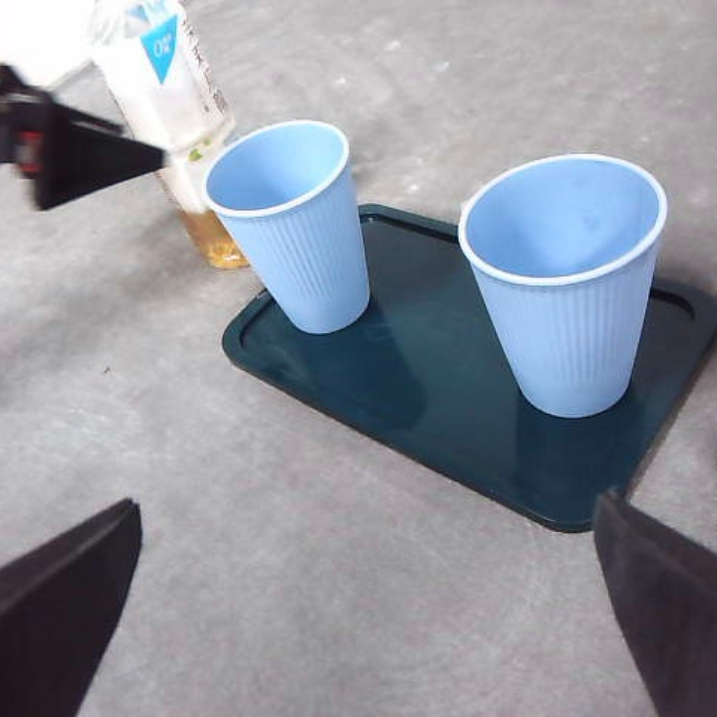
Q1. To slide the bottle near 148,56 to the nearest side edge of the photo, which way should it move, right or left? Answer in JSON.
A1. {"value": "left"}

Q2. Nudging the bottle near 148,56 so it sits further from the image's vertical centre line means moving it which way, left or right? Answer in JSON.
A2. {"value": "left"}

